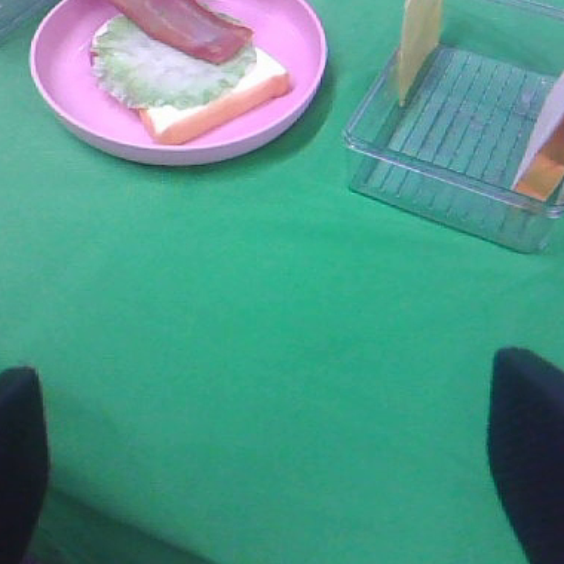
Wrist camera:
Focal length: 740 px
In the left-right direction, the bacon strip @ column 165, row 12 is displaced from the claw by 5.5 cm left.
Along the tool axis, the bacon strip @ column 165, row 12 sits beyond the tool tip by 43.6 cm.
